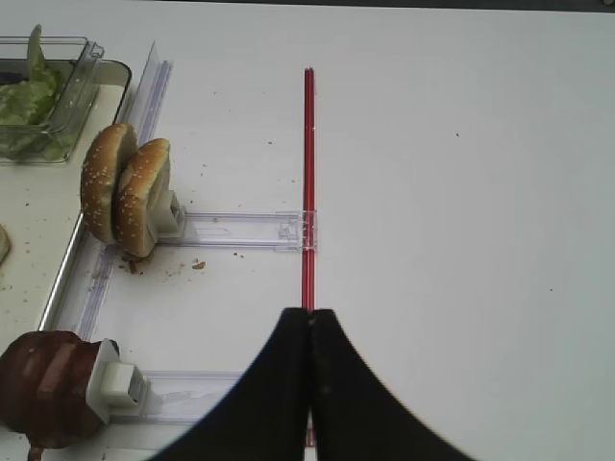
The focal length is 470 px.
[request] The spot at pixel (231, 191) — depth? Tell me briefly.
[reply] Around 38.3 centimetres.
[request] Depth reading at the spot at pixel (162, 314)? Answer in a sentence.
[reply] I'd estimate 31.7 centimetres.
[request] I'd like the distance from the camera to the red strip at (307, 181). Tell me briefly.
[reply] About 39.2 centimetres.
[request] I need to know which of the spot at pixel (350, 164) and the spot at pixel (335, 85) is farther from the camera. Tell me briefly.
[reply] Probably the spot at pixel (335, 85).
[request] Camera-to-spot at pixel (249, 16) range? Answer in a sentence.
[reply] It's 53.1 centimetres away.
